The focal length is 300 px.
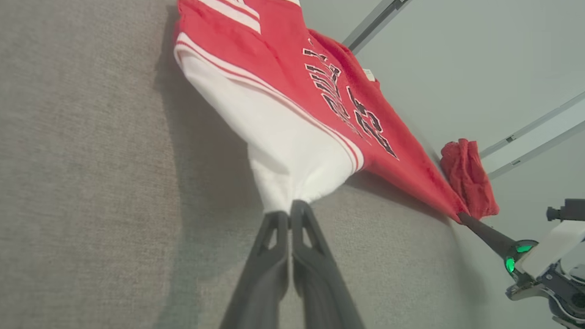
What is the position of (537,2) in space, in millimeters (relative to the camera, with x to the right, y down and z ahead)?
(678, -451, 827)

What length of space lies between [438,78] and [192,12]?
98.4 centimetres

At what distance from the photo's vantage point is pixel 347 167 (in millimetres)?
183

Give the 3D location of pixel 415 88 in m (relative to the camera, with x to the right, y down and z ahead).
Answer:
(0.412, -0.252, 1.017)

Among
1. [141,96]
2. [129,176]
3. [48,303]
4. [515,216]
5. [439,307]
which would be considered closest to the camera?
[48,303]

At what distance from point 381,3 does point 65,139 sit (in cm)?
81.7

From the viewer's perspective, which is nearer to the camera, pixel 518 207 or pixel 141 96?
pixel 141 96

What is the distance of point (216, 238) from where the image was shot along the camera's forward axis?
5.88 inches

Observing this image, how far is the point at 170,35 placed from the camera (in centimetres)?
20.6

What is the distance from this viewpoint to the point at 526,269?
11.75 inches

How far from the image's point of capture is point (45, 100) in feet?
0.41

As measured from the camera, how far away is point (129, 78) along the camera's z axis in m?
0.16

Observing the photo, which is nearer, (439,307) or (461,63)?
(439,307)

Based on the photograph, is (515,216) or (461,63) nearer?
(461,63)

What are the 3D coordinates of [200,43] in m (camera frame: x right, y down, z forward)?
(-0.054, -0.070, 0.180)

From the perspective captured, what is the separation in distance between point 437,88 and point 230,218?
105.9cm

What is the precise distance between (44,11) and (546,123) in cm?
165.5

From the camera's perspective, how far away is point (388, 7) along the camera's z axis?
2.570 ft

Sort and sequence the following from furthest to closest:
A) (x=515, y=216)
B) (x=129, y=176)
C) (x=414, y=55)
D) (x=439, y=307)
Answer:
(x=515, y=216)
(x=414, y=55)
(x=439, y=307)
(x=129, y=176)

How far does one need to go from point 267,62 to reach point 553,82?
1.33 metres

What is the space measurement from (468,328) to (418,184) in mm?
164

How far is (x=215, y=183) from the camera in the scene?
16.4 centimetres

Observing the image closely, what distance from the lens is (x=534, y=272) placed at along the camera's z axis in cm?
29.2
